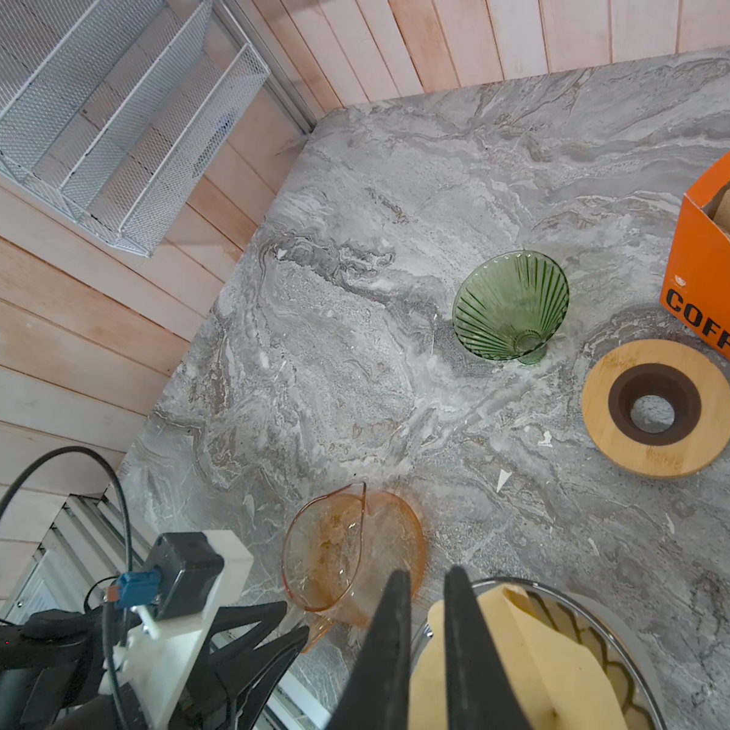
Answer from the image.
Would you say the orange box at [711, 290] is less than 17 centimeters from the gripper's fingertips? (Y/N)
N

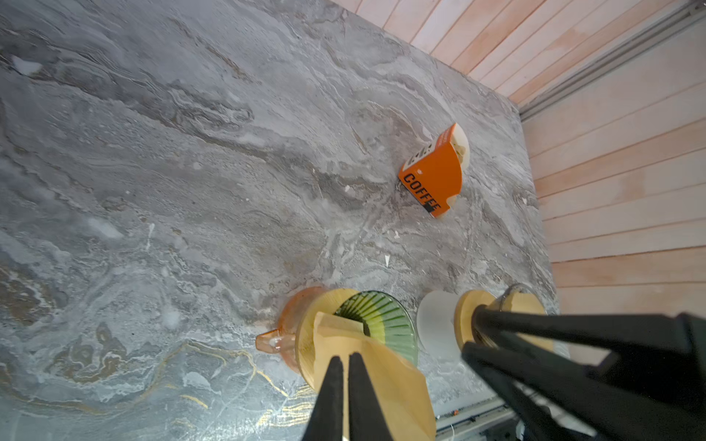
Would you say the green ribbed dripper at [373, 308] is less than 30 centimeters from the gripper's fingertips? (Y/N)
Y

